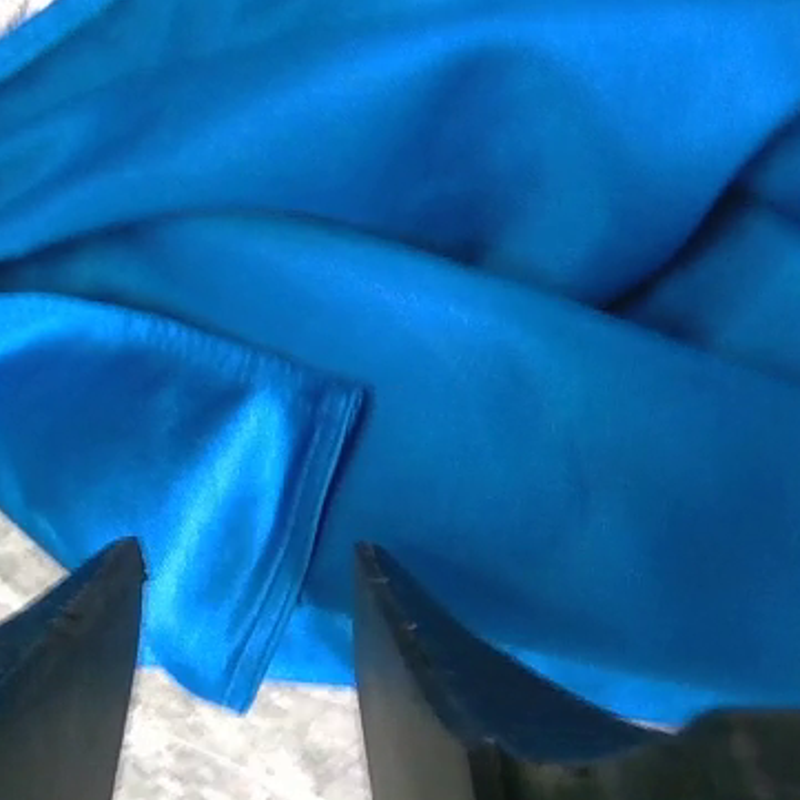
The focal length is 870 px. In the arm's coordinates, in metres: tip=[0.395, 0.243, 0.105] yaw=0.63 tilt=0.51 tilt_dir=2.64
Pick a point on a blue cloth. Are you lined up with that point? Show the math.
Blue cloth: at (519, 260)
Going straight down, the gripper lands at: (279, 499)
Error right in the image ≈ 0.042 m
Error up in the image ≈ 0.046 m
Image right, in the arm's axes = (cos(yaw), sin(yaw)) = (cos(0.63), sin(0.63)) = (0.808, 0.589)
Image up, in the arm's axes = (-sin(yaw), cos(yaw)) = (-0.589, 0.808)
Move = error right * image right + error up * image up = 0.042 * (0.808, 0.589) + 0.046 * (-0.589, 0.808) = (0.007, 0.062) m
New position = tip + move = (0.395, 0.243) + (0.007, 0.062) = (0.402, 0.305) m
Distance to move = sqrt(0.007^2 + 0.062^2) = 0.062 m
Lined up (within 0.02 m)? 0.062 >= 0.02, so no
